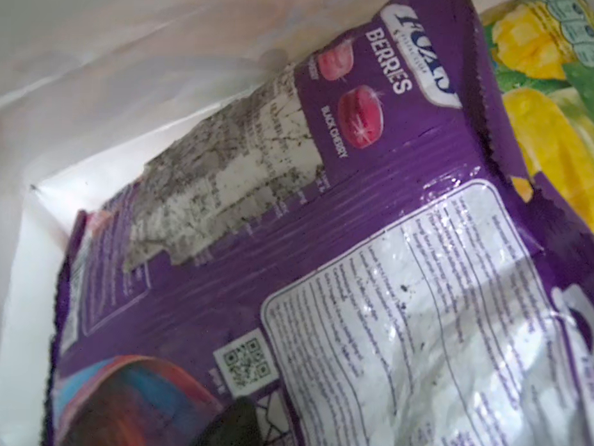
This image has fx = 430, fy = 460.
Find the purple packet. Give the pixel, then the depth in cm. Don't guess: give 'n/a' if it isn't shown.
Answer: x=385, y=222, 9.5 centimeters
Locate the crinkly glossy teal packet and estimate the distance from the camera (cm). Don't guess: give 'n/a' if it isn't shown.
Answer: n/a
what is distance of the surface at x=388, y=291 to the camera
Measure in cm.
Answer: 8.9
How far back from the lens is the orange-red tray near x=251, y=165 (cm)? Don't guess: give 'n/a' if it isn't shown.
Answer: n/a
is the camera less than 5.5 centimeters away from the surface at x=541, y=391
Reply YES or NO.
Answer: NO
